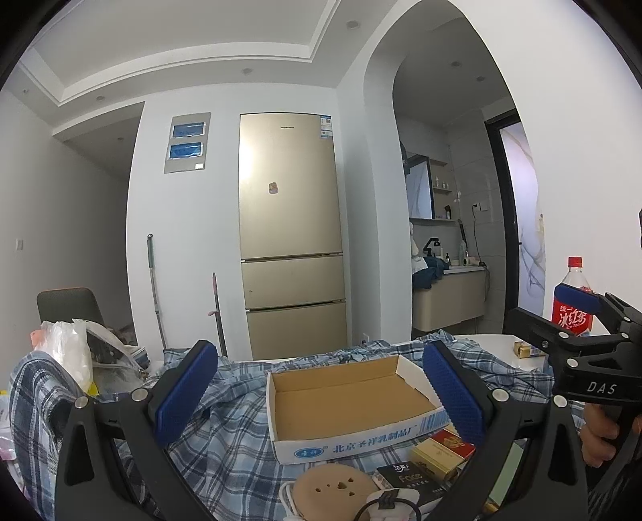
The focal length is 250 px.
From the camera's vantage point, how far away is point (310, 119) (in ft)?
3.95

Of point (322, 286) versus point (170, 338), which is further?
point (170, 338)

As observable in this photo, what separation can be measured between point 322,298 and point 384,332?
500mm

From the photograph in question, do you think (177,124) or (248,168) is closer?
(248,168)

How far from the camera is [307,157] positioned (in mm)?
1210

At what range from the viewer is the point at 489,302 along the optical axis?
183.0cm

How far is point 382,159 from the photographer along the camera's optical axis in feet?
4.64

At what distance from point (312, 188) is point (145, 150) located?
1.40 meters

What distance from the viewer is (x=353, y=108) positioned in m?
1.52

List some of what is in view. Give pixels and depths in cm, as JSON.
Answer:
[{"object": "open cardboard box", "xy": [349, 401], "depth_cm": 34.4}, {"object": "plaid shirt", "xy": [225, 453], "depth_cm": 21.3}]

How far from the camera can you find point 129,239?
1.38 metres

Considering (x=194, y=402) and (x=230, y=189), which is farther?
(x=230, y=189)

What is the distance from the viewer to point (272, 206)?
3.860 ft

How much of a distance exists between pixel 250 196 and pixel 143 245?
97.9 cm

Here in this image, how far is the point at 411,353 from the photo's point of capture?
0.48 m

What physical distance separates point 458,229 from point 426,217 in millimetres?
393

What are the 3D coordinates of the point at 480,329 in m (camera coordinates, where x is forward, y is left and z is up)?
(1.936, -1.506, -0.558)

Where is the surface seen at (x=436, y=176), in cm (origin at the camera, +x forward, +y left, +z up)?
(202.4, -108.8, 88.9)
